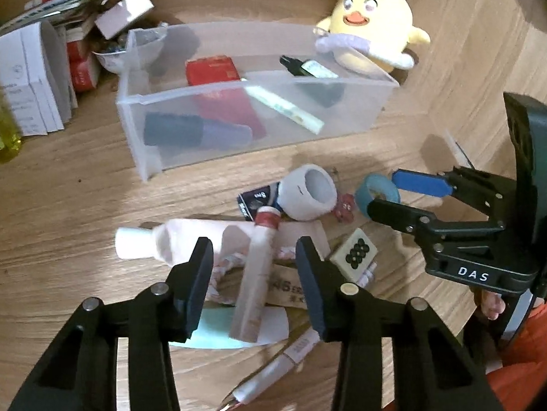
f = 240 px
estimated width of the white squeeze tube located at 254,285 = 0.014 m
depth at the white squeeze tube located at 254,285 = 0.119 m
